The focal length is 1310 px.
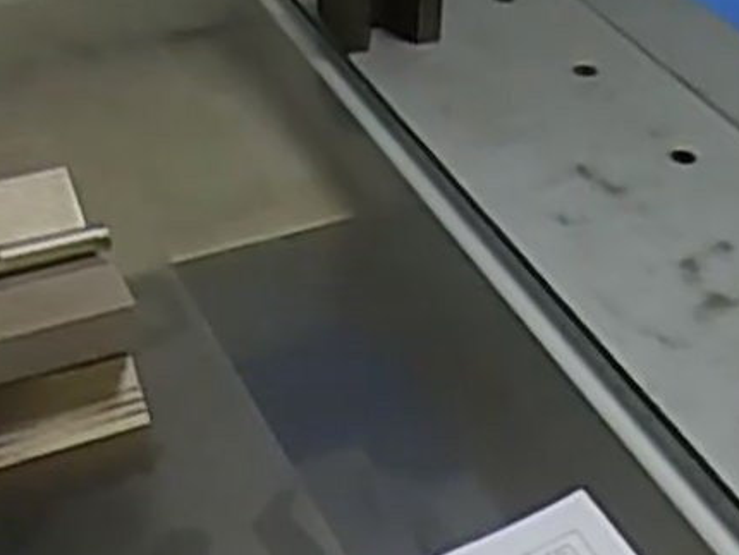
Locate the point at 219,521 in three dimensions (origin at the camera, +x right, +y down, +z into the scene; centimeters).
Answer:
(-2.9, 4.7, 25.2)

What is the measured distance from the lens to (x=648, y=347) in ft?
0.960

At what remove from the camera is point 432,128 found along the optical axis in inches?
14.10

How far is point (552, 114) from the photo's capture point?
1.204 feet

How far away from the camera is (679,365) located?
0.289 meters

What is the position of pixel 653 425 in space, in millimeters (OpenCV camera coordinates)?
(61, 31, 277)

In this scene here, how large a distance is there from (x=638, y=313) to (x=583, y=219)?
0.122ft

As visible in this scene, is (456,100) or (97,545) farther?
(456,100)

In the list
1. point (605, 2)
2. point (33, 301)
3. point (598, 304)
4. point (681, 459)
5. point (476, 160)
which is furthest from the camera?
point (605, 2)

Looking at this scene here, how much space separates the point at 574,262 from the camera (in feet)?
1.035

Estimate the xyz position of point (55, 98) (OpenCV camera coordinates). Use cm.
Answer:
(-8.6, -4.9, 36.8)

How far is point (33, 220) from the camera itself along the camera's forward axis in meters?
0.266

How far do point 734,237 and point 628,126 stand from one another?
2.11 inches

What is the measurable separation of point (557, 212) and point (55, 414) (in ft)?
0.459

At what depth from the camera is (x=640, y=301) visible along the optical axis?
305mm

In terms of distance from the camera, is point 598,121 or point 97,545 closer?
point 97,545

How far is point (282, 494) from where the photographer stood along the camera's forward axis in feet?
0.844

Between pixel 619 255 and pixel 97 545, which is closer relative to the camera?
pixel 97 545

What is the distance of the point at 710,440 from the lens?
272 mm

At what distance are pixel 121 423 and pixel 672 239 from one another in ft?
0.475

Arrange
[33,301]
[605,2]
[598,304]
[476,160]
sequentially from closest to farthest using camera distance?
[33,301]
[598,304]
[476,160]
[605,2]

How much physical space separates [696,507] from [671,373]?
0.116ft
